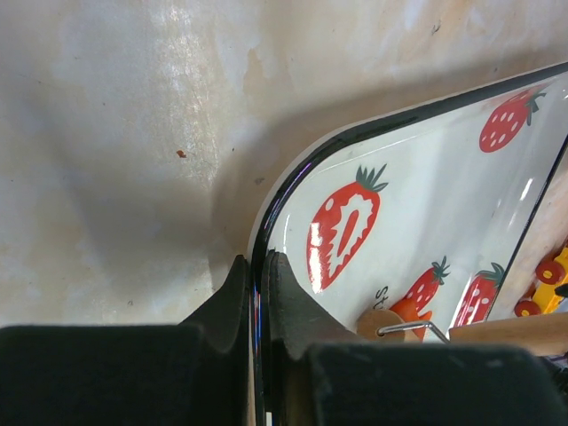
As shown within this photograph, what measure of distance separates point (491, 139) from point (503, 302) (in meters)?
0.306

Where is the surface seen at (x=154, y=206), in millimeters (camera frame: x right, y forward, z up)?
(-42, 121, 2)

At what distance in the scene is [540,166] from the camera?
0.311m

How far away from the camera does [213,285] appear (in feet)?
0.507

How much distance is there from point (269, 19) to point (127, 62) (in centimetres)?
4.5

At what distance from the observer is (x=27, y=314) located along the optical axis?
0.112 meters

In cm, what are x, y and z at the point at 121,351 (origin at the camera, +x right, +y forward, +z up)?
(-1.4, 3.2, -1.2)

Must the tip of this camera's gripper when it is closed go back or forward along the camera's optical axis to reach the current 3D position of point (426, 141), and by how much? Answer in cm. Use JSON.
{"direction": "forward", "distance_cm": 4.5}

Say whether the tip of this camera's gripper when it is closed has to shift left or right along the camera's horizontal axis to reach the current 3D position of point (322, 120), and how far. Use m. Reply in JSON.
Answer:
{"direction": "right", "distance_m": 0.023}

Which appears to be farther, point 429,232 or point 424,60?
point 429,232

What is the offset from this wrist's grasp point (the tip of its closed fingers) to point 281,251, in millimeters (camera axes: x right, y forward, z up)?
(7, 15, 3)

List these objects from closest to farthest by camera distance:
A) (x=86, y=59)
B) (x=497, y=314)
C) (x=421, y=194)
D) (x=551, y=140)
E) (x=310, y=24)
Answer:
(x=86, y=59)
(x=310, y=24)
(x=421, y=194)
(x=551, y=140)
(x=497, y=314)

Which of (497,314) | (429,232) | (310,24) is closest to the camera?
(310,24)

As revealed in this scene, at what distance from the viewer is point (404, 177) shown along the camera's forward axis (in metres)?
0.197

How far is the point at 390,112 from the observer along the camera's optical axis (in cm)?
17.2

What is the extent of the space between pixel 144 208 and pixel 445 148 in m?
0.162

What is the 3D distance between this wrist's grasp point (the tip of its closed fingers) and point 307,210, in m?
0.031

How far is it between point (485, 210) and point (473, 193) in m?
0.036

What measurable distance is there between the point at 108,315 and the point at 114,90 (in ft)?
0.251

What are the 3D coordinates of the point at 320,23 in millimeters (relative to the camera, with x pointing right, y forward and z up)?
(12, 128, 63)

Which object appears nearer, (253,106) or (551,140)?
(253,106)

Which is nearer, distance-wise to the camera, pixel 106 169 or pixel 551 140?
pixel 106 169

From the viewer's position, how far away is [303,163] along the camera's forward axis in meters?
0.145

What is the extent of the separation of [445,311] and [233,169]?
0.915ft

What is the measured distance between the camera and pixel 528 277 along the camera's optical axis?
1.574 feet

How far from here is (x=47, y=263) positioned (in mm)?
108

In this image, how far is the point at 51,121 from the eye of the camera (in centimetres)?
9.2
